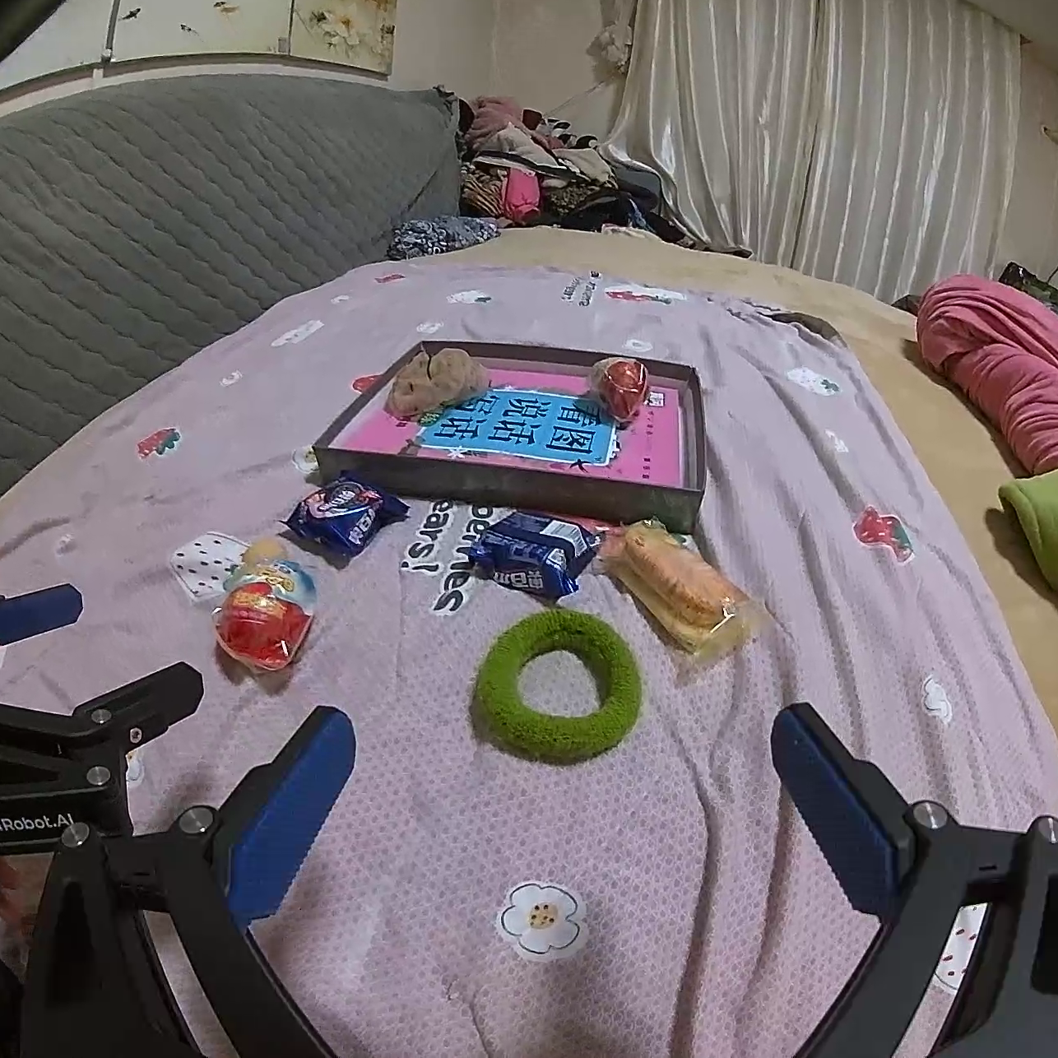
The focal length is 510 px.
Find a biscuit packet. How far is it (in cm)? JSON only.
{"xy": [687, 596], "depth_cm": 26.0}
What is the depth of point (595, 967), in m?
0.147
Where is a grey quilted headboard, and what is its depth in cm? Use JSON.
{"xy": [271, 191], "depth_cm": 67.9}
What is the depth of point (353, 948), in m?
0.140
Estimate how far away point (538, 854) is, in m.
0.179
